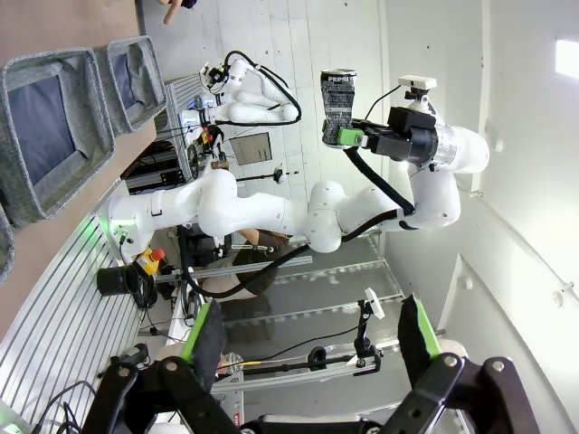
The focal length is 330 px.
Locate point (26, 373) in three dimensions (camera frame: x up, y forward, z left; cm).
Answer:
(-28.8, 42.2, 50.3)

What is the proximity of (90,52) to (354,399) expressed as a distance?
294.5 centimetres

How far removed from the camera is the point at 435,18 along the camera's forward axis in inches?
93.25

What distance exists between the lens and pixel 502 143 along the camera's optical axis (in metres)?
1.875

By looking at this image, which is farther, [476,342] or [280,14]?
[280,14]

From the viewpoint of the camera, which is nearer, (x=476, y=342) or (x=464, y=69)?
(x=464, y=69)

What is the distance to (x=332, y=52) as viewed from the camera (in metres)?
3.573

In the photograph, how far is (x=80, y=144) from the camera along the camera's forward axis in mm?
533

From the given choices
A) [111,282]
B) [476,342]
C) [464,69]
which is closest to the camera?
[111,282]

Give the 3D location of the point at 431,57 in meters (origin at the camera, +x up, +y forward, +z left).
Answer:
(1.532, 2.600, -1.305)

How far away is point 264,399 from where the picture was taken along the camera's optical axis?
2578 mm

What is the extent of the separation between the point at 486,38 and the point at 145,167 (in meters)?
2.609

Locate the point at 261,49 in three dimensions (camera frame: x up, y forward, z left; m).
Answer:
(2.030, 3.488, 0.363)

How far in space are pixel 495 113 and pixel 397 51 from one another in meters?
1.792

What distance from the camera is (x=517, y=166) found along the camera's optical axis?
1753mm

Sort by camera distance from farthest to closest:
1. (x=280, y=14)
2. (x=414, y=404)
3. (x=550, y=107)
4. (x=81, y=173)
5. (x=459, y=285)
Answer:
(x=280, y=14) → (x=459, y=285) → (x=550, y=107) → (x=81, y=173) → (x=414, y=404)

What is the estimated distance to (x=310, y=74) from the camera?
3674 mm

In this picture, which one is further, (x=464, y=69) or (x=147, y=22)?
(x=147, y=22)

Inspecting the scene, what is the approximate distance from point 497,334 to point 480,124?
1.596 m

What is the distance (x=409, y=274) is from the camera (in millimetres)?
3549

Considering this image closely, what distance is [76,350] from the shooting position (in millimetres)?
612

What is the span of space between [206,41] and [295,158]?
6.032 ft

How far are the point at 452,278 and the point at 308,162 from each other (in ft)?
7.487
